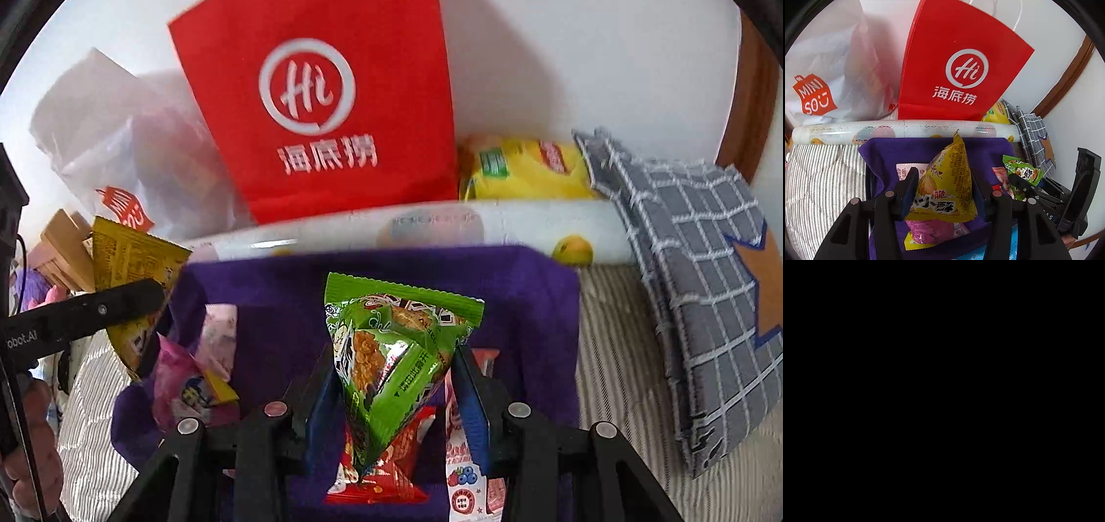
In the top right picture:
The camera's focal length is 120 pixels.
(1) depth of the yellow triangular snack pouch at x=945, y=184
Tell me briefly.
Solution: 0.088 m.
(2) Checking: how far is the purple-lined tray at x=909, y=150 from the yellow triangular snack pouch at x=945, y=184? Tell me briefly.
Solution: Best guess: 0.141 m.
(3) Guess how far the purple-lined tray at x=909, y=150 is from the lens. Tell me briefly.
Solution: Its depth is about 0.214 m.
